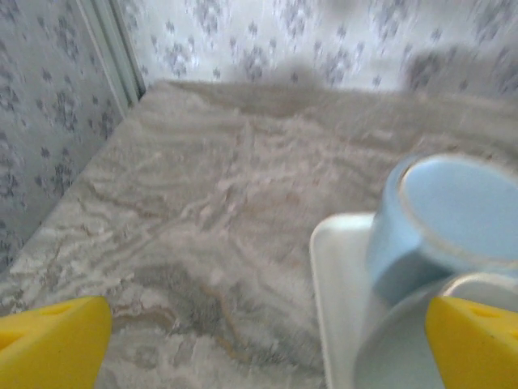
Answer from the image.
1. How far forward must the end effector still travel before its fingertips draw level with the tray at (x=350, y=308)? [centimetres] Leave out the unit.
11.1
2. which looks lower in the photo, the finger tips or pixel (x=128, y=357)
Pixel (x=128, y=357)
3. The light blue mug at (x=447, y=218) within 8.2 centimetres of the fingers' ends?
No
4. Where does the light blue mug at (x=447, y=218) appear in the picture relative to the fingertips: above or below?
Above
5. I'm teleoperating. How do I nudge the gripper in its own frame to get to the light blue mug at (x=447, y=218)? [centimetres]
right 10.7, down 2.1, forward 9.5
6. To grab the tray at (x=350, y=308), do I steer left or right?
right
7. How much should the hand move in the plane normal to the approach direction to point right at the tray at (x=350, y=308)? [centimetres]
right 6.3, down 10.8
